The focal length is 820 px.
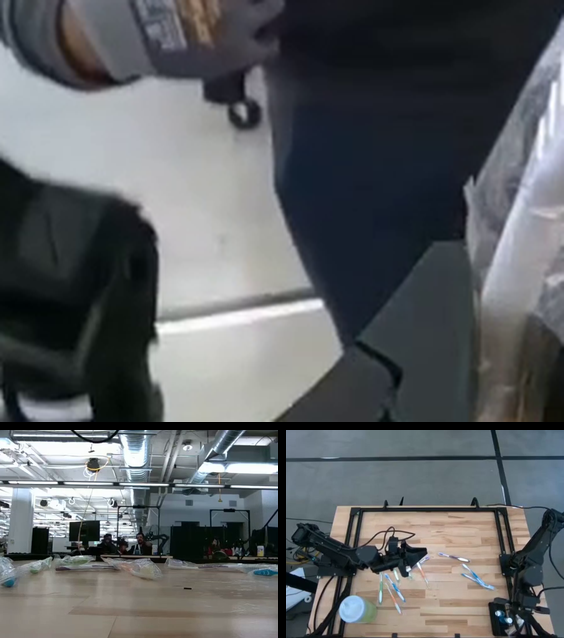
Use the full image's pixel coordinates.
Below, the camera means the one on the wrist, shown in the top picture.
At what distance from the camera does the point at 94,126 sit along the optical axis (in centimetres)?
302.7

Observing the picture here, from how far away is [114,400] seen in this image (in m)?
0.46

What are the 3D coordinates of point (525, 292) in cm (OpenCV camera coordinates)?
(2.6, 0.9, 8.5)

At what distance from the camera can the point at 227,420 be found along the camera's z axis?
1.74 meters

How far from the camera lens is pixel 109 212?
0.43 meters

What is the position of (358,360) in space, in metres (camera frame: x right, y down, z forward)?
(0.007, 0.013, 0.073)

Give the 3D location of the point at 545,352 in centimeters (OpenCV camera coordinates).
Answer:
(2.6, 1.4, 7.9)

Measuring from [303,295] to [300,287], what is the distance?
2.8 cm

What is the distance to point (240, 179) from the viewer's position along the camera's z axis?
8.494 ft

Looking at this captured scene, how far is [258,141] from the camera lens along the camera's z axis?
9.183 ft

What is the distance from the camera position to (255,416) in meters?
1.75

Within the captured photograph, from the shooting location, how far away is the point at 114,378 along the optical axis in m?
0.45

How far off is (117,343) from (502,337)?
14.83 inches

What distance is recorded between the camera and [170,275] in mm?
2197
